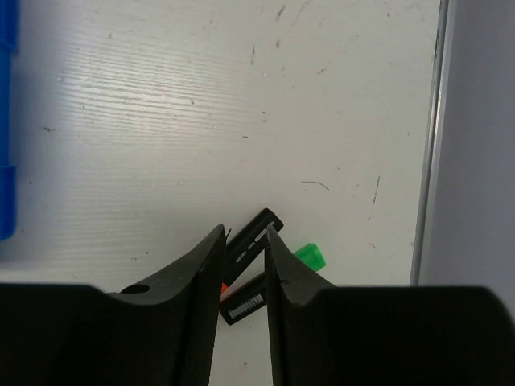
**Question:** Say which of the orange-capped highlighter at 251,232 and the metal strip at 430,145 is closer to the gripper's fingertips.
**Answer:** the orange-capped highlighter

